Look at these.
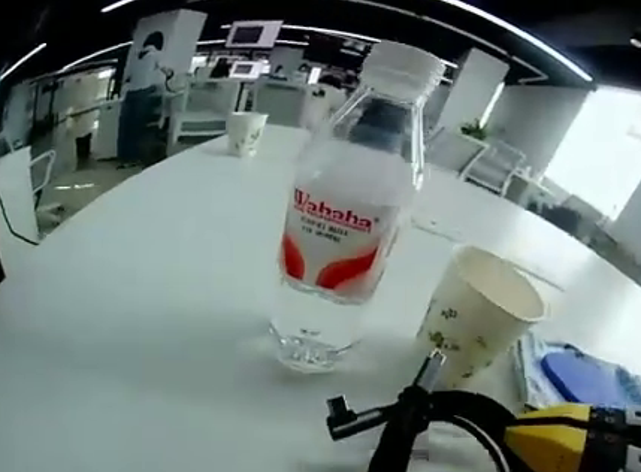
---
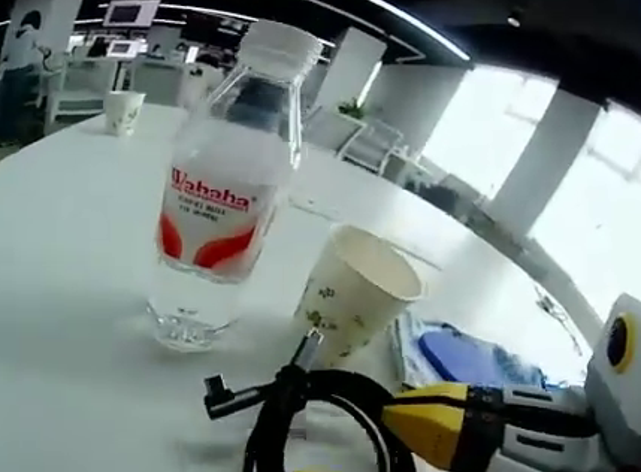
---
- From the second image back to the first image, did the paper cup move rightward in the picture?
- Yes.
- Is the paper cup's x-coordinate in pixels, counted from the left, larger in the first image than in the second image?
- Yes.
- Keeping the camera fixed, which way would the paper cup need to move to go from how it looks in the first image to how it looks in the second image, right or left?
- Left.
